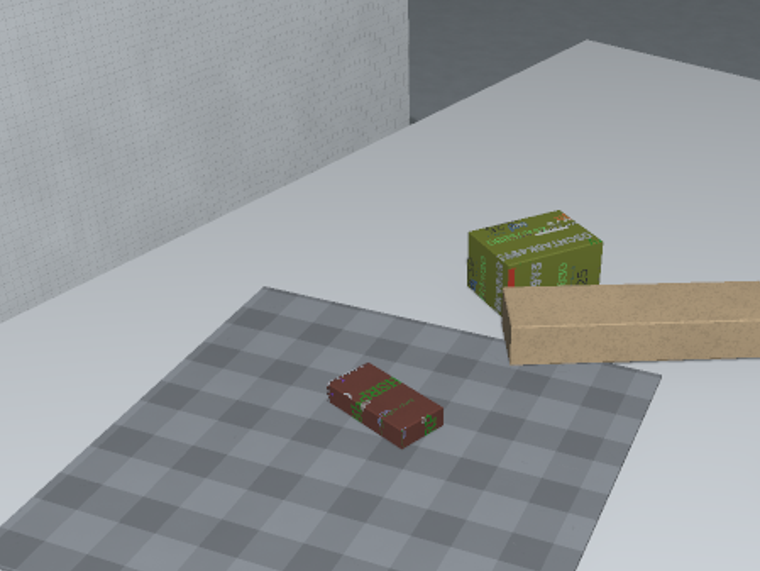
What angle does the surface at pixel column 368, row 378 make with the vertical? 90°.
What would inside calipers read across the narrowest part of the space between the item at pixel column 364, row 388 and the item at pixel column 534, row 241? 110mm.
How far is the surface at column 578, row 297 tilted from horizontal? 0°.
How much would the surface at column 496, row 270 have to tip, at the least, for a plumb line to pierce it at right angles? 89°.
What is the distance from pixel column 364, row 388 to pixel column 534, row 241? 169mm.
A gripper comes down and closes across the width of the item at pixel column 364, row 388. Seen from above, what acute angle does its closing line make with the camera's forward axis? 49°.
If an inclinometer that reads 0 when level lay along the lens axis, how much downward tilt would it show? 30°.
